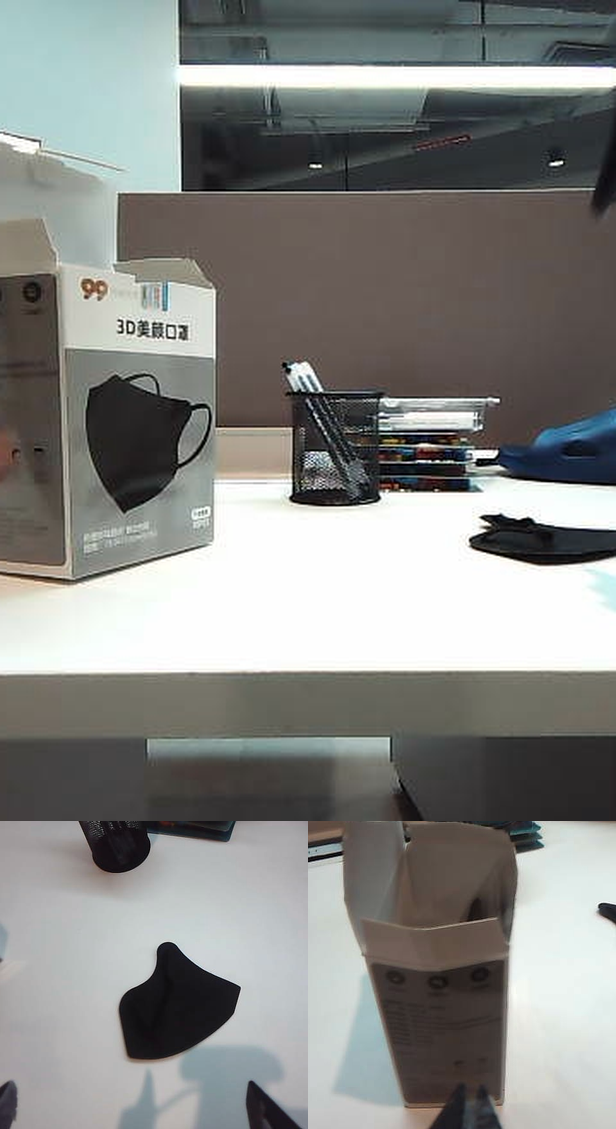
1. how far left or right do the fingers have to go to be in line with the open white-and-grey carton at 435,982
Give it in mm. A rough figure will do. Number only. Positive means right.
-33
2. Still short of the open white-and-grey carton at 435,982 after the jaws advance 200 millimeters straight ahead?
No.
